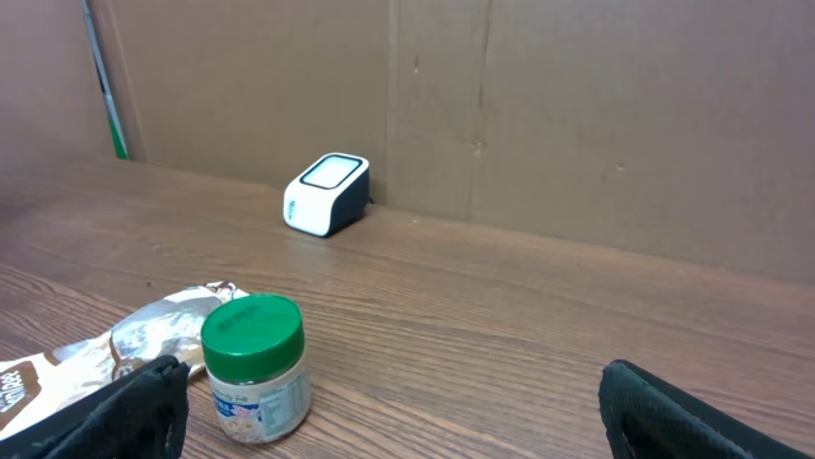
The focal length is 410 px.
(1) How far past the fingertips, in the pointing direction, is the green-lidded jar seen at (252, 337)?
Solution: 13.9 centimetres.
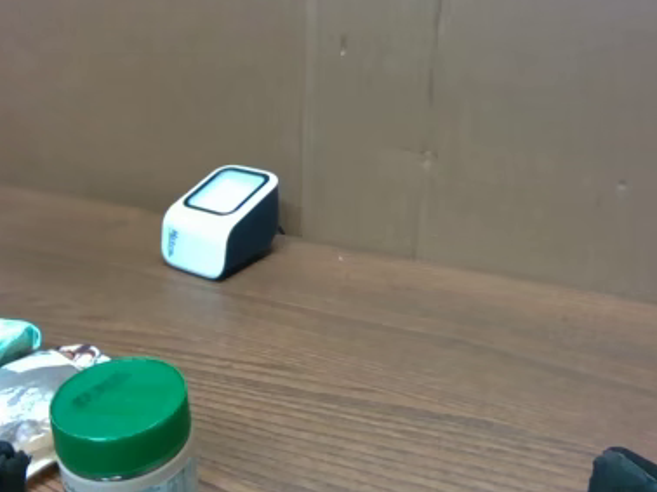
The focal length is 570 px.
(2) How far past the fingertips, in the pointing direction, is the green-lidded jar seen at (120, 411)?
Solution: 14.3 centimetres.
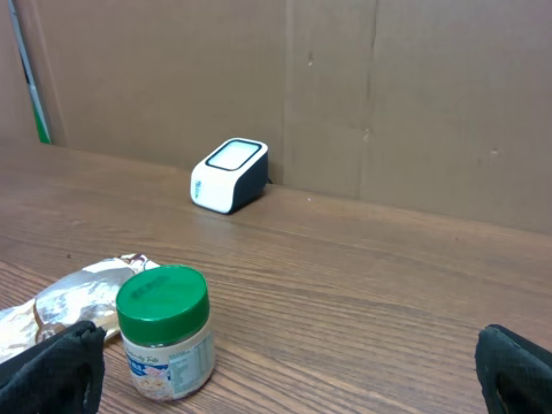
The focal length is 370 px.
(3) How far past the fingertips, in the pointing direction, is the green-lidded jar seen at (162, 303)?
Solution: 14.1 centimetres.
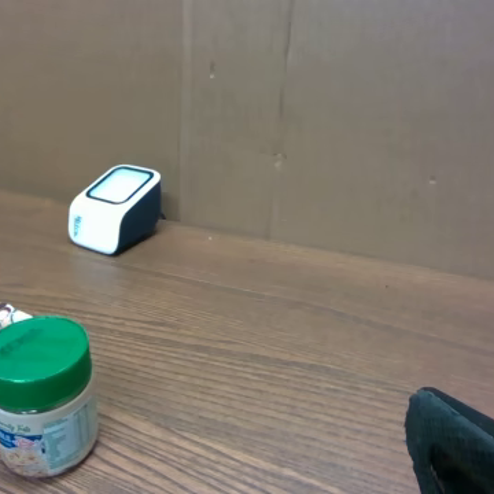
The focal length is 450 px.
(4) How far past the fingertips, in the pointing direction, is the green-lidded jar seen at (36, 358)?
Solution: 14.4 centimetres.
